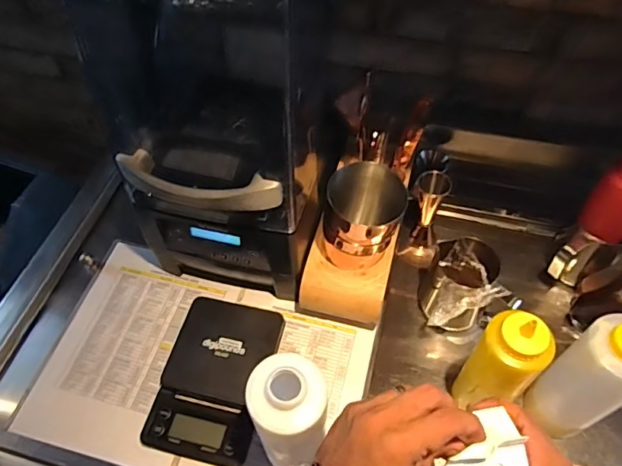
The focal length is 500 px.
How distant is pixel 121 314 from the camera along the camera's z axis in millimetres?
686

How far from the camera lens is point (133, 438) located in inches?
23.20

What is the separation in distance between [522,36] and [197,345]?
56.7 centimetres

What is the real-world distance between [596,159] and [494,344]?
41.0 centimetres

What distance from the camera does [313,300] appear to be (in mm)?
629

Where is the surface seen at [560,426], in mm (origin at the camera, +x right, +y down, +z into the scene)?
(285, 221, 576)

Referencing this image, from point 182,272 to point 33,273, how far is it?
221 mm

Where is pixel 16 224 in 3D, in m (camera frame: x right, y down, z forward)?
(-0.549, -0.016, 0.929)

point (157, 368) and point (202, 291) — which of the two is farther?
point (202, 291)

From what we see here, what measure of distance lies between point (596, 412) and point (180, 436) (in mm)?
455

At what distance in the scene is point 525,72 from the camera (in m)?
0.67

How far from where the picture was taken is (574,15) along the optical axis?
1.994 feet

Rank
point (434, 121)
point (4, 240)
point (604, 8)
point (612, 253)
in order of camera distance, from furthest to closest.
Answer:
1. point (4, 240)
2. point (434, 121)
3. point (612, 253)
4. point (604, 8)

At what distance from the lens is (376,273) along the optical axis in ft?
2.07

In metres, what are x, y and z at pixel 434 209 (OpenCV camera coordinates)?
(0.173, -0.033, 0.705)

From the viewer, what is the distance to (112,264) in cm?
73.5

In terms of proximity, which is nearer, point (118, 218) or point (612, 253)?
point (612, 253)

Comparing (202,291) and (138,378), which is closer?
(138,378)

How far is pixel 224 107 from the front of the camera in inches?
26.79

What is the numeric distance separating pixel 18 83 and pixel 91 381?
71.2 centimetres

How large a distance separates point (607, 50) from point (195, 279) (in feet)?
2.03

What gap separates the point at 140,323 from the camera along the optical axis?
0.68 metres

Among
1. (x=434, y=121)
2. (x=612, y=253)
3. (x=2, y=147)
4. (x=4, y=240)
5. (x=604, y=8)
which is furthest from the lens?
(x=2, y=147)
